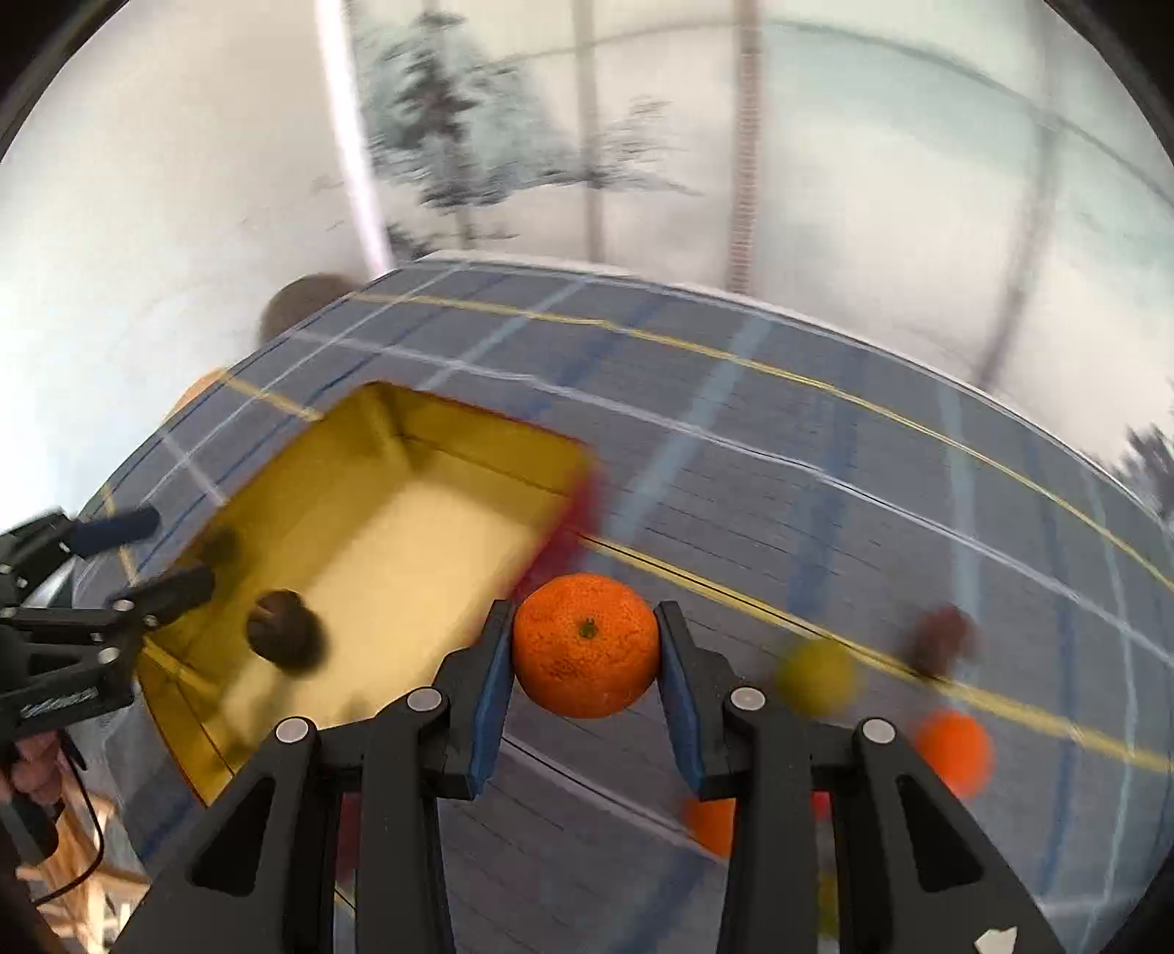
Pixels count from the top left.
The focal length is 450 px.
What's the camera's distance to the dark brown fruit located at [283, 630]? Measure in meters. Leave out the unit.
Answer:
0.184
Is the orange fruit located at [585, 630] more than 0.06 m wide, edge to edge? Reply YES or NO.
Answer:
NO
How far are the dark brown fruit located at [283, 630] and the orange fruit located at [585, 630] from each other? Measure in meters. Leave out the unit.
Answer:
0.178
